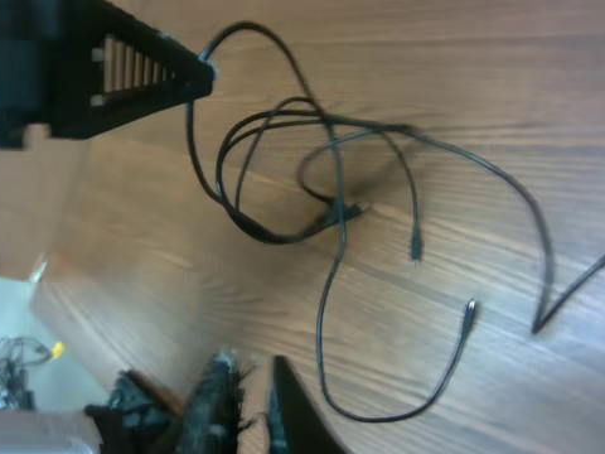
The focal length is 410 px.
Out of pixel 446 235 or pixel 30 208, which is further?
pixel 30 208

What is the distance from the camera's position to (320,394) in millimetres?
473

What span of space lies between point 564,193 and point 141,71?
1.257 ft

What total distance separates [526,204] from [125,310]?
2.004 feet

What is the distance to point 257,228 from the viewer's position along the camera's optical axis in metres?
0.576

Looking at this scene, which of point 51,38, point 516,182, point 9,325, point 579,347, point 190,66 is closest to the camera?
point 51,38

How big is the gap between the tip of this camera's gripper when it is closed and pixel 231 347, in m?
0.483

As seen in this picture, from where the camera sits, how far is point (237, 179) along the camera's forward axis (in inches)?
24.50

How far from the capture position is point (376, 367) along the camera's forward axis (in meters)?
0.449

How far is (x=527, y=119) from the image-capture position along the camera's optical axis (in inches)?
17.11

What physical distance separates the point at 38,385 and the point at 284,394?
2794 millimetres

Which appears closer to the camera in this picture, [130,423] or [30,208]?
[130,423]

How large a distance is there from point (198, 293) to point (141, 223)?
206mm

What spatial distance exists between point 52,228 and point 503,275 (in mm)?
889

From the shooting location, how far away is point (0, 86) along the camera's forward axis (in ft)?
0.476

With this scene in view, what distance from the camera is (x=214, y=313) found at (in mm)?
580

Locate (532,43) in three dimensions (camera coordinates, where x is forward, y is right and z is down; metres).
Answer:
(0.450, 0.238, -0.192)

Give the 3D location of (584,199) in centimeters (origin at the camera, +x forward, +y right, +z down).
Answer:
(39.3, 25.1, -2.4)

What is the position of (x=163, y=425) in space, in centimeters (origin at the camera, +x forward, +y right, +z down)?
(52.7, -18.6, 26.5)

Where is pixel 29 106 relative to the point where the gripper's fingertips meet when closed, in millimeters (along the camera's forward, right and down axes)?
(62, -102, -84)

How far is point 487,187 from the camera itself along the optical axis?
437 millimetres

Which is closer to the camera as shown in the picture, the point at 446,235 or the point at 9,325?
the point at 446,235

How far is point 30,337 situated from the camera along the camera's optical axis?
8.053ft

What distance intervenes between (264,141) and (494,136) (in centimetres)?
30.9

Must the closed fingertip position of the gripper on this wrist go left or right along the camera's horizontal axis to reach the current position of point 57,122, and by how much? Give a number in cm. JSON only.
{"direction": "left", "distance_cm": 10.2}

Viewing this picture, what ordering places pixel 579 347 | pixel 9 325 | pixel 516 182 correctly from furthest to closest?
pixel 9 325
pixel 516 182
pixel 579 347

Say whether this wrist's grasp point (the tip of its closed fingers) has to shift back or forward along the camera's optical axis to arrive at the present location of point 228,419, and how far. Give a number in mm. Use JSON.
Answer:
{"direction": "back", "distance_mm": 30}
